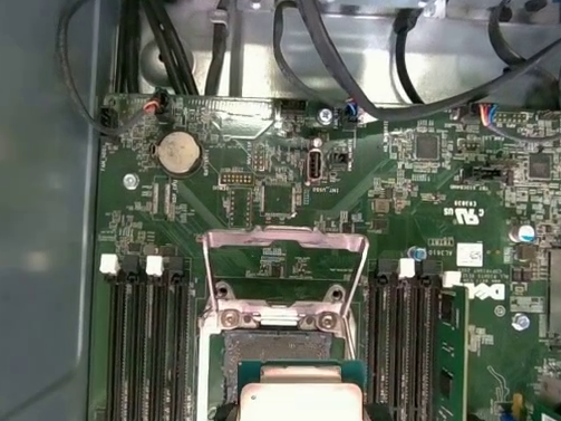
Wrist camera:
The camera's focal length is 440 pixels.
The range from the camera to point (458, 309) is 0.191 metres.
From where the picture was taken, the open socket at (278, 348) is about 0.206 metres away.
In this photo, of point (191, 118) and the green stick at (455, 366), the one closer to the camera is the green stick at (455, 366).
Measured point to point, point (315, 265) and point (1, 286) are 0.131 metres apart.
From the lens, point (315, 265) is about 0.216 metres away.
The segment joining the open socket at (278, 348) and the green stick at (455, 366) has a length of 0.079 metres.
